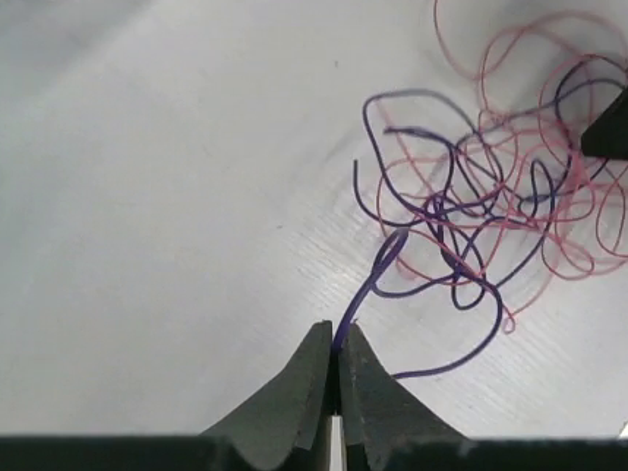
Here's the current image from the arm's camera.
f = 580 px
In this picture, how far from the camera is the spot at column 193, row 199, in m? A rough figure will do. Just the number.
0.31

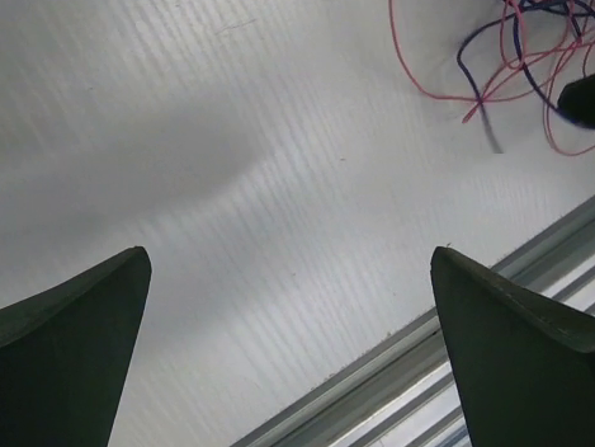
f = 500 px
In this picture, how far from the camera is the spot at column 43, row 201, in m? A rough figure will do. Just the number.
0.17

